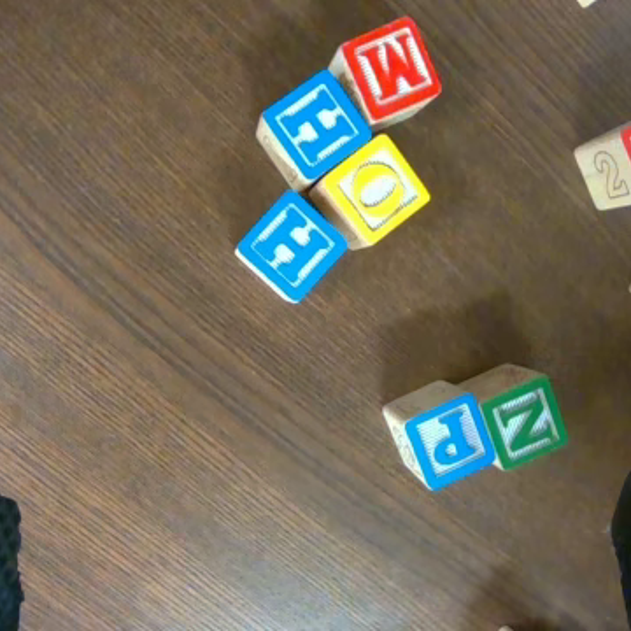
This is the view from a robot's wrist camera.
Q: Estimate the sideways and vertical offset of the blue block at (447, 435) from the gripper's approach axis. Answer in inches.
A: 2.3in right, 2.5in down
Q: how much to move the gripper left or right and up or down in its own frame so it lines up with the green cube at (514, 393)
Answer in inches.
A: 3.3in right, 2.0in down
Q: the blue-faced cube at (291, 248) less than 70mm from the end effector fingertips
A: no
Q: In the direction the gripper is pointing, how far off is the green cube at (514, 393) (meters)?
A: 0.114m
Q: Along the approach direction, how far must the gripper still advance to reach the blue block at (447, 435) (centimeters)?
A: 10.4cm
